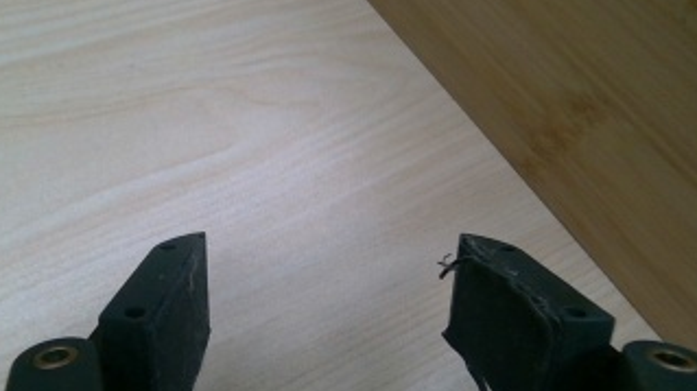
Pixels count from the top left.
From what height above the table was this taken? 118 mm
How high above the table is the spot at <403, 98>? 0 mm
